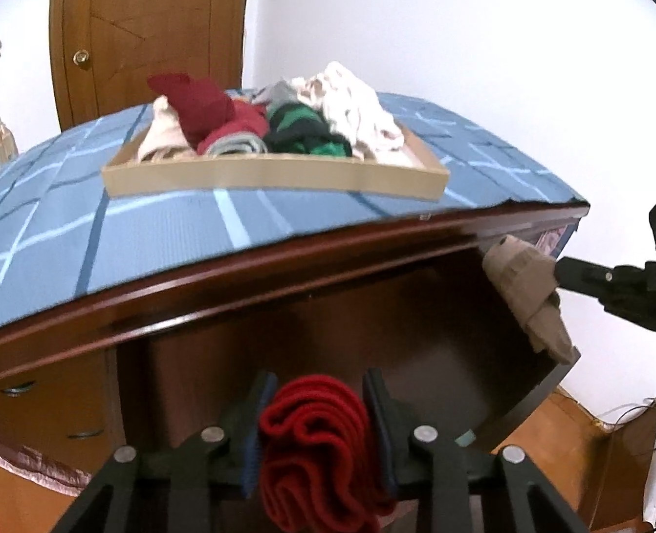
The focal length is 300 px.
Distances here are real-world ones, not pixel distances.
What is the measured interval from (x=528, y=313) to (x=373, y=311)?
20.1 centimetres

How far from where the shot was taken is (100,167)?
25.7 centimetres

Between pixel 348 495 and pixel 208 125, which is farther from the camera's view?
pixel 208 125

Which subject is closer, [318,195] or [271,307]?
[318,195]

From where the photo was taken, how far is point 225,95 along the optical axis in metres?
0.229

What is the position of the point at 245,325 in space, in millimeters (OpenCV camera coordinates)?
(-88, 62, 307)

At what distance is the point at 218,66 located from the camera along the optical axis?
1147 millimetres

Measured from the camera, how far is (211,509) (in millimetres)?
45

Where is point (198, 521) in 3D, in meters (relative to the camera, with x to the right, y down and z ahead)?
(-0.027, 0.052, 0.041)

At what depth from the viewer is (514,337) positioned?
320 mm

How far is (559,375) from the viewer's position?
0.667ft

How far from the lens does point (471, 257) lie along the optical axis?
13.89 inches

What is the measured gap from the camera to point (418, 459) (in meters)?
0.067

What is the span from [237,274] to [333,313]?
0.178m

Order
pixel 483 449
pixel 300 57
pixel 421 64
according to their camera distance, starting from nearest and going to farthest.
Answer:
pixel 483 449 < pixel 421 64 < pixel 300 57

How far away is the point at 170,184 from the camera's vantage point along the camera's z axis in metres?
0.215

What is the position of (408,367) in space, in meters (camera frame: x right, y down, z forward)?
(0.085, 0.104, 0.293)

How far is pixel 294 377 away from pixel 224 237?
158 mm

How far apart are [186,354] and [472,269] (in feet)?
1.162

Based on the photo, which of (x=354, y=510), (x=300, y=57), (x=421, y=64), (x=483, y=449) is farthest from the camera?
(x=300, y=57)

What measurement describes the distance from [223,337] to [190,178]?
164 mm

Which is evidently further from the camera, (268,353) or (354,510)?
(268,353)

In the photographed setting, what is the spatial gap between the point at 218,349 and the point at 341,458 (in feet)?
0.779
